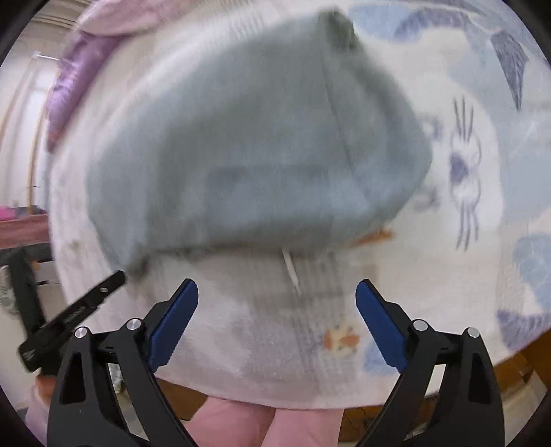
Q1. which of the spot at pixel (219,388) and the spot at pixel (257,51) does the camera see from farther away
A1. spot at pixel (219,388)

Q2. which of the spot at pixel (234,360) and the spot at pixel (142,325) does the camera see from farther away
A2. spot at pixel (234,360)

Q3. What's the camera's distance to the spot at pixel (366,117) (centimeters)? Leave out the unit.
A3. 14

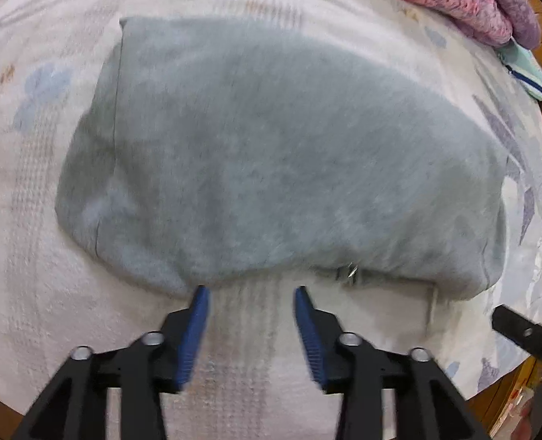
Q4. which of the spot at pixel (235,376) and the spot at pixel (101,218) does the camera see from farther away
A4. spot at pixel (235,376)

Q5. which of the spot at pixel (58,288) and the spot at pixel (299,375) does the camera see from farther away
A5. spot at pixel (299,375)

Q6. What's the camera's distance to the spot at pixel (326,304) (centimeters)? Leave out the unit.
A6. 20

